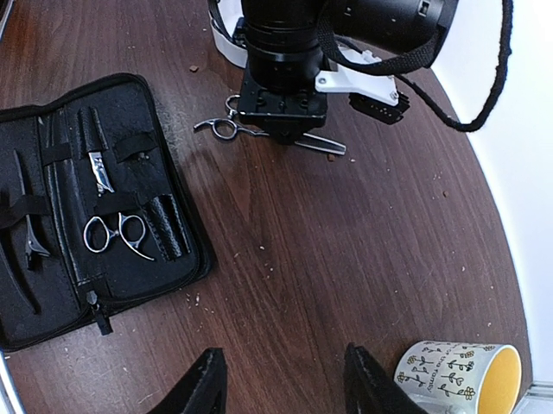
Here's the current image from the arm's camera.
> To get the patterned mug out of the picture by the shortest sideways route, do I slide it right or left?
right
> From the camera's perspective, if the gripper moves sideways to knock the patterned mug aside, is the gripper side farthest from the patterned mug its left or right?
left
